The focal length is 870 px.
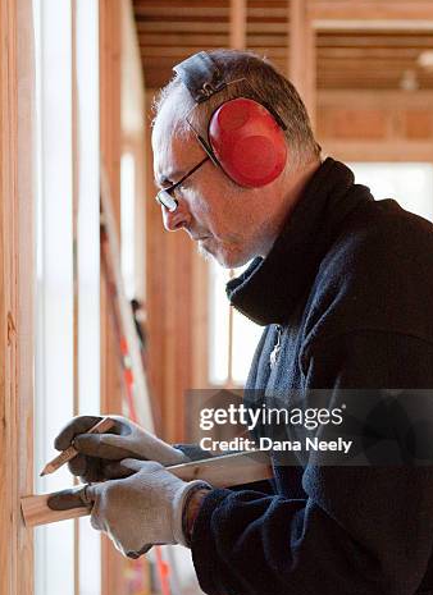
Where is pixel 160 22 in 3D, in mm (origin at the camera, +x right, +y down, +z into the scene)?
(-308, -1522, 4817)

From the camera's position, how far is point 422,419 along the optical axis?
1.05 m

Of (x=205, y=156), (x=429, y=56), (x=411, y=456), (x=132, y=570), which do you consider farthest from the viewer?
(x=429, y=56)

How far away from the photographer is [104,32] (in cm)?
258

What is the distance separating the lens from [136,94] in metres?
5.35

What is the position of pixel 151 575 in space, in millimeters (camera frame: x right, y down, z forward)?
(-361, 1554, 4874)

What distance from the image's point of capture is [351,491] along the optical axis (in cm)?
101

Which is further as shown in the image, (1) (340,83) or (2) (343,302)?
(1) (340,83)

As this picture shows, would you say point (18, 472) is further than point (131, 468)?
No

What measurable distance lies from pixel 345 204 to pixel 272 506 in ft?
1.40

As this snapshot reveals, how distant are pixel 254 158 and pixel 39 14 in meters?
0.82

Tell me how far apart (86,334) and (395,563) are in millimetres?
1457

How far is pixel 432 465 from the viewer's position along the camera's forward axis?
3.40 ft

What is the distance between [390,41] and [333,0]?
88.1 inches

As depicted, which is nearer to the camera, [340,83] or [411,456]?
[411,456]

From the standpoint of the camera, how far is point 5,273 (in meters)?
1.01

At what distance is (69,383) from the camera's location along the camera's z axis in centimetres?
176

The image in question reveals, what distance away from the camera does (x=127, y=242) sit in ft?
17.1

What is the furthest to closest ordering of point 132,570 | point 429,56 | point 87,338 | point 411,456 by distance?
point 429,56
point 132,570
point 87,338
point 411,456

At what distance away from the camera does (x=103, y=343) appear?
97.9 inches

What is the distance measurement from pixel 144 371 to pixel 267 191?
1.83 metres

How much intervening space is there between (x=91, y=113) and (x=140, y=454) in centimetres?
126

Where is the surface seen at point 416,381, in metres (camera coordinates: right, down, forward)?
(0.24, 0.10, 1.02)
